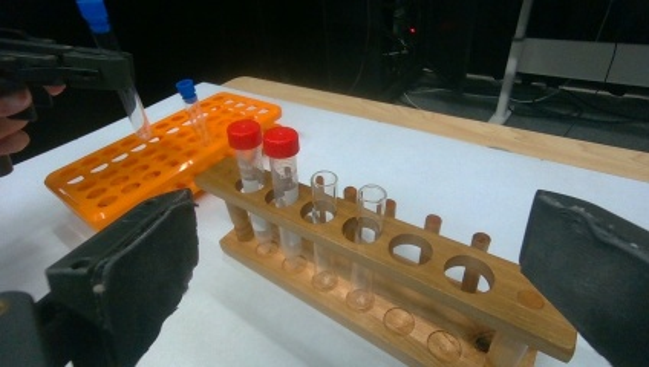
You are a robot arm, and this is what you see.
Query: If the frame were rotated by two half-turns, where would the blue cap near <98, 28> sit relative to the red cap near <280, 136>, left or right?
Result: left
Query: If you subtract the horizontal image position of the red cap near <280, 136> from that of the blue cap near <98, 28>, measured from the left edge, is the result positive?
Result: no
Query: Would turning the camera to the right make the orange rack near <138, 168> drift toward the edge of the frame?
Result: yes
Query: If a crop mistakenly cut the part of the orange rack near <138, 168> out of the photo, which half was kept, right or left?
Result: right
